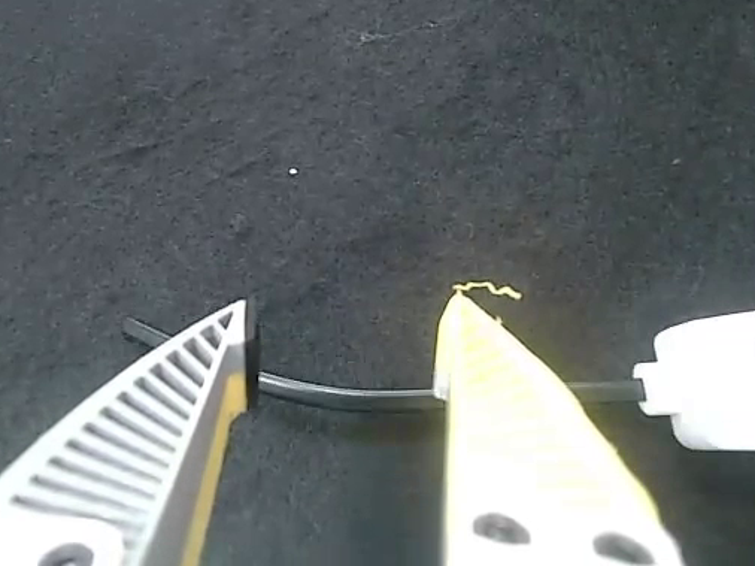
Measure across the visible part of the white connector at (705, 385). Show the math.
Physical size ≈ 2.9 cm
Edges: (705, 318), (705, 450)
Apparent size = 450 - 318 = 132 px
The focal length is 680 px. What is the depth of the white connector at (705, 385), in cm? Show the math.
Distance = focal length * physical size / apparent size = 680 * 2.9 / 132 = 14.9 cm
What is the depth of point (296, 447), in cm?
17.0
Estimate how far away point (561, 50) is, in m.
0.20
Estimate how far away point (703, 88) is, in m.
0.19
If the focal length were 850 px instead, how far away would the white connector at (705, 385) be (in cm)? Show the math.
Distance = focal length * physical size / apparent size = 850 * 2.9 / 132 = 18.7 cm
